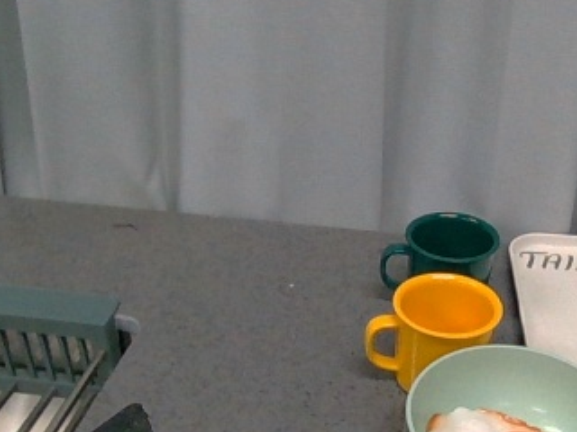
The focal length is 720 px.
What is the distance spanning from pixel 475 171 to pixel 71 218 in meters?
0.406

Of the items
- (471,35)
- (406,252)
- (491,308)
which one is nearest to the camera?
(491,308)

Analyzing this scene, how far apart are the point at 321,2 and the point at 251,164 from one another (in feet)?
0.564

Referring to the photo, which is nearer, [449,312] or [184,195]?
[449,312]

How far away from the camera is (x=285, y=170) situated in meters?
0.720

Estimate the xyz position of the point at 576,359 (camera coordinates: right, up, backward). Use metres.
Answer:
(0.224, -0.111, -0.531)

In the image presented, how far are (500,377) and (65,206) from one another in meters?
0.508

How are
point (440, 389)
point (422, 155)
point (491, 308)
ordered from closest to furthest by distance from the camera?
point (440, 389), point (491, 308), point (422, 155)

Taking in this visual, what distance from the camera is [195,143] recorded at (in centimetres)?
73.0

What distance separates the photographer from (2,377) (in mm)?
642

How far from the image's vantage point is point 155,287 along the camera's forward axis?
0.645 meters

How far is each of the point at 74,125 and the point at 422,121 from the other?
336mm

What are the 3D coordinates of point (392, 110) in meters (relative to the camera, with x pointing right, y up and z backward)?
(0.098, 0.097, -0.677)

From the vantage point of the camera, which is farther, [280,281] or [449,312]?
[280,281]

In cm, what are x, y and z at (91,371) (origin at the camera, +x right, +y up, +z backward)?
(-15.7, -12.6, -59.2)

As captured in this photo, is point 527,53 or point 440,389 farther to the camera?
point 527,53

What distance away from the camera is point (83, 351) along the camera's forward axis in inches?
24.23

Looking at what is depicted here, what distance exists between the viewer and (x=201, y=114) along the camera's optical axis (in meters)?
0.714

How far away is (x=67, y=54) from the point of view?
0.702 meters

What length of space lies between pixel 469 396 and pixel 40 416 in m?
0.355

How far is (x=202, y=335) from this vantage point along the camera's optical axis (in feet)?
1.889

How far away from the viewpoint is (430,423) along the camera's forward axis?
438 millimetres

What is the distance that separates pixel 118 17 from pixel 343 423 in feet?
1.379
